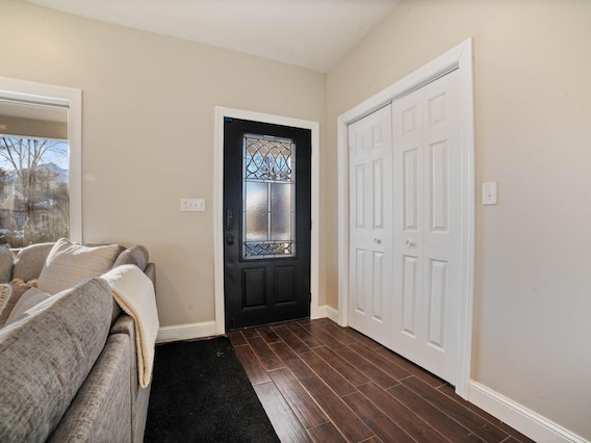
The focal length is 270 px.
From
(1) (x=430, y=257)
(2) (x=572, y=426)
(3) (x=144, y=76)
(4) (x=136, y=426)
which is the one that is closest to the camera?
(4) (x=136, y=426)

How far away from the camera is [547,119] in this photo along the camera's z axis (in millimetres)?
1270

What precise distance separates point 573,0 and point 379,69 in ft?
4.15

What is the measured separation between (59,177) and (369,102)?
8.90ft

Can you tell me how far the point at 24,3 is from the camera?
79.7 inches

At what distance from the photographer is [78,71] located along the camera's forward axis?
7.08 feet

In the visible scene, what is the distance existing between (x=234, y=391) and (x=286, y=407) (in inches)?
14.1

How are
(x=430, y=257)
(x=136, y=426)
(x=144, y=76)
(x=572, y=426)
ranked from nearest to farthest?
(x=136, y=426), (x=572, y=426), (x=430, y=257), (x=144, y=76)

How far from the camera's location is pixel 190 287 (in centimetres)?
248

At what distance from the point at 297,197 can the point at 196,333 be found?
1.63m

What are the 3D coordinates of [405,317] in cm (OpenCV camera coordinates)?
(85, 75, 208)

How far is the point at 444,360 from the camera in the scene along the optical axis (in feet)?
5.77

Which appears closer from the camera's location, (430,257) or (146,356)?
(146,356)

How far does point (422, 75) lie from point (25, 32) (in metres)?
2.93

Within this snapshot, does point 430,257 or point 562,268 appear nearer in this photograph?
point 562,268

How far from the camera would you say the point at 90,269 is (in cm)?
160

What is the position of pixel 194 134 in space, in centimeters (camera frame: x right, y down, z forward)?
(-93, -80, 247)

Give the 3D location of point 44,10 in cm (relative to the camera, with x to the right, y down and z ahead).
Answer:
(-192, -161, 207)

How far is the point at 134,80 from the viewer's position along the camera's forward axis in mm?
2303

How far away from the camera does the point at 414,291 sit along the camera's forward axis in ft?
6.58

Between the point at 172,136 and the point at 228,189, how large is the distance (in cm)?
67

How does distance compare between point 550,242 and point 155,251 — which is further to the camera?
point 155,251

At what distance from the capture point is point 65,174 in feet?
7.48
